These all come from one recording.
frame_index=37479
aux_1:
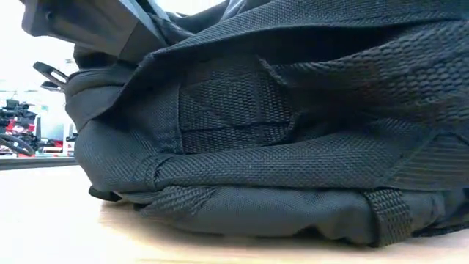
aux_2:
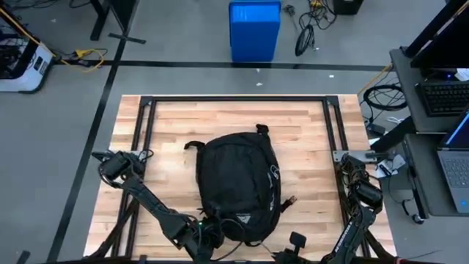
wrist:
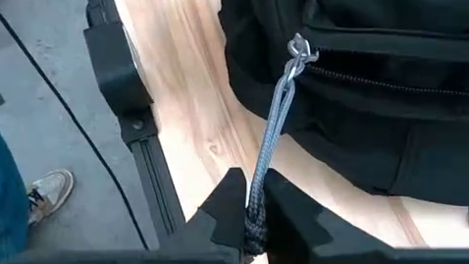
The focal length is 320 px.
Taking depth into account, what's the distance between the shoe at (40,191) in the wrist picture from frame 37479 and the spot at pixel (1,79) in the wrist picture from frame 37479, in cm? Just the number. 44.4
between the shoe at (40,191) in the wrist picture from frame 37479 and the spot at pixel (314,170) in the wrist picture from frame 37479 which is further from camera shoe at (40,191) in the wrist picture from frame 37479
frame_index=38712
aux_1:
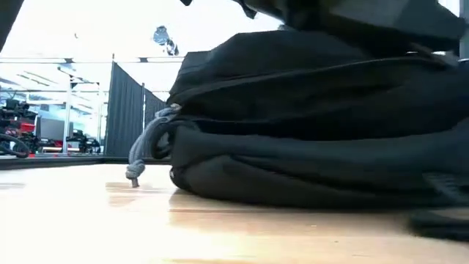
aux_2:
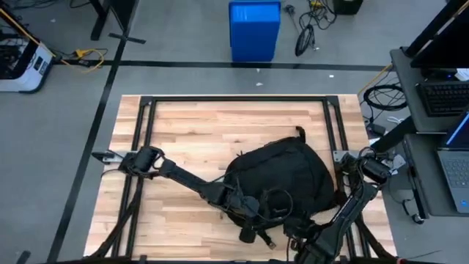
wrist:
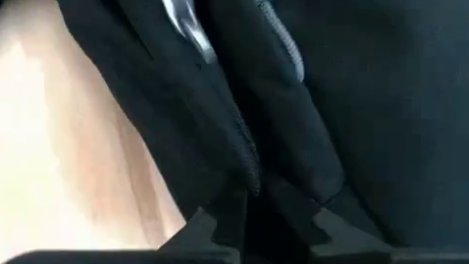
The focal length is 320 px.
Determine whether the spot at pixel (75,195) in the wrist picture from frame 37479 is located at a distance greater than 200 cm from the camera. no
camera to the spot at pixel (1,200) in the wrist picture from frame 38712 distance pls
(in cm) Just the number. 14.5
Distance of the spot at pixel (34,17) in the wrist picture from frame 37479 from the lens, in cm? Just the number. 115.1
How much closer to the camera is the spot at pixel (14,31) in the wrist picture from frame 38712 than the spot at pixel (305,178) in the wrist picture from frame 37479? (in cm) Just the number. 11.1
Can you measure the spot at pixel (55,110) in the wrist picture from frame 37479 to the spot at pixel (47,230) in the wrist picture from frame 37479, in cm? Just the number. 39.4
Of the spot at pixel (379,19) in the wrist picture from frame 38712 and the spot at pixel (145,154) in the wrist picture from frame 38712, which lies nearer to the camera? spot at pixel (379,19) in the wrist picture from frame 38712
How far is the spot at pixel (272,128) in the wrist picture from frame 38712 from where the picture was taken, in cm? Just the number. 11.2
